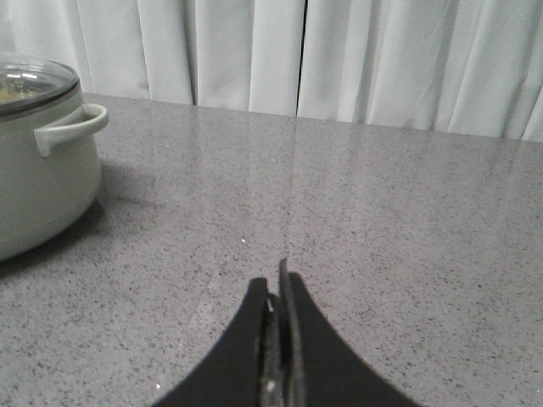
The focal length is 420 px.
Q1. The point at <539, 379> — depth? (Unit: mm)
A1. 298 millimeters

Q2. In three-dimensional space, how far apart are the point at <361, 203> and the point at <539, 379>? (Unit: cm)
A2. 25.1 centimeters

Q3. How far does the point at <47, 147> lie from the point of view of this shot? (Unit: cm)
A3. 34.5 centimeters

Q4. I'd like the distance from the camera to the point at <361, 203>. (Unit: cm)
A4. 50.3 centimeters

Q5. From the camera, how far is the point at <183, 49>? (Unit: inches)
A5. 30.0 inches

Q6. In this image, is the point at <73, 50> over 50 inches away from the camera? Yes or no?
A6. no

